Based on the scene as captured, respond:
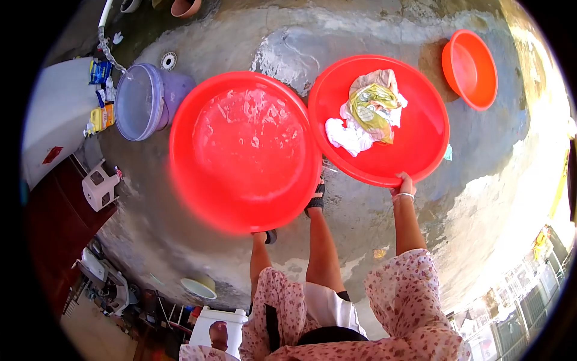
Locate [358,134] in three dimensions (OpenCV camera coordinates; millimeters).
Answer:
(223, -178, 689)

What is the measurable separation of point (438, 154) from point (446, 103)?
0.53 metres

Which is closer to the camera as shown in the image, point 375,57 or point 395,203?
point 395,203

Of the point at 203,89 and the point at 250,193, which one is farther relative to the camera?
the point at 250,193

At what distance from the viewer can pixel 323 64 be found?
68.7 cm

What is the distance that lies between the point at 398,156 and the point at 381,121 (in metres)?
0.14

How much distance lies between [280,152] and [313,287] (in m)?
0.57

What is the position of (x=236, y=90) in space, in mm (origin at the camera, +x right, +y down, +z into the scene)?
(-275, -379, 680)

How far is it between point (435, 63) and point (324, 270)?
1.11 m

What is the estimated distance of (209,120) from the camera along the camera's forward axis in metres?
0.74

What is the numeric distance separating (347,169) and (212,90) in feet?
2.04

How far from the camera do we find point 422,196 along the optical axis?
972mm

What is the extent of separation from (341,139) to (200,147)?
665mm

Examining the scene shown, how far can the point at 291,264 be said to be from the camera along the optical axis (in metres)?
1.30

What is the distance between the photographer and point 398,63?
52.0 cm

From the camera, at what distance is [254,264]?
2.587 ft

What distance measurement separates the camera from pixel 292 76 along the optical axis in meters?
0.72

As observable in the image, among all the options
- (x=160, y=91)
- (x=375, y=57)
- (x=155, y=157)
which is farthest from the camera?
(x=155, y=157)

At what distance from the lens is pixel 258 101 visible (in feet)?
2.33

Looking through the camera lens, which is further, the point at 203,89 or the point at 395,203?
the point at 203,89

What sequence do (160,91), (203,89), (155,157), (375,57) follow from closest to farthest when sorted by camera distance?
(160,91)
(375,57)
(203,89)
(155,157)

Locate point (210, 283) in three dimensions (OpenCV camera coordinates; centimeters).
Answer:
(-83.9, 94.7, 136.1)

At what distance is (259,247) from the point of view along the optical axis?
2.874ft
